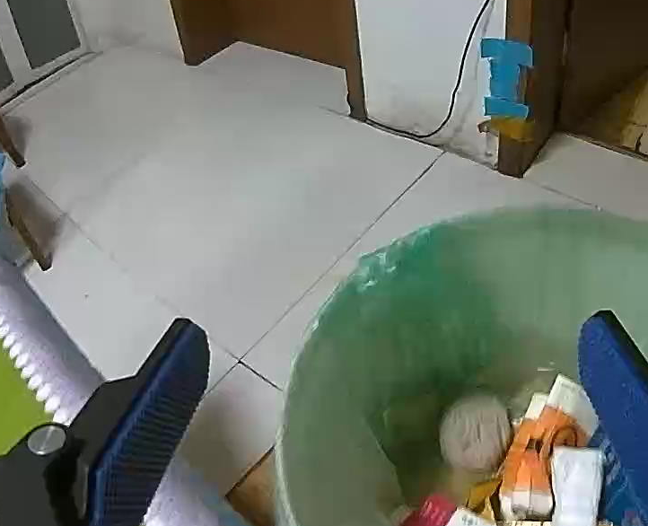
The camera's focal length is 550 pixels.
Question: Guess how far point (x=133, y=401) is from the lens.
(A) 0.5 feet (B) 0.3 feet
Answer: (B)

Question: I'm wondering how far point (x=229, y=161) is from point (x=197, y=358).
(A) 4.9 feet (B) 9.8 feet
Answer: (A)

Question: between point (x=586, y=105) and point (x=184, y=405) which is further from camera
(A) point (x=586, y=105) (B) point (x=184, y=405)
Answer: (A)

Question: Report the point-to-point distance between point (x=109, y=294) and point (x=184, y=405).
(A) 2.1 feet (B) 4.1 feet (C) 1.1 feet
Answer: (B)

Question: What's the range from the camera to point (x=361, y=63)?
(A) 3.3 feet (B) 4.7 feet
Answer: (B)

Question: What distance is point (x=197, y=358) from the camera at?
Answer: 0.4 feet

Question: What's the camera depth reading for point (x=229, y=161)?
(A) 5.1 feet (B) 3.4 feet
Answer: (A)

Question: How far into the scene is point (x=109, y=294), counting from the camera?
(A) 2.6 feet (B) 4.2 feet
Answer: (B)

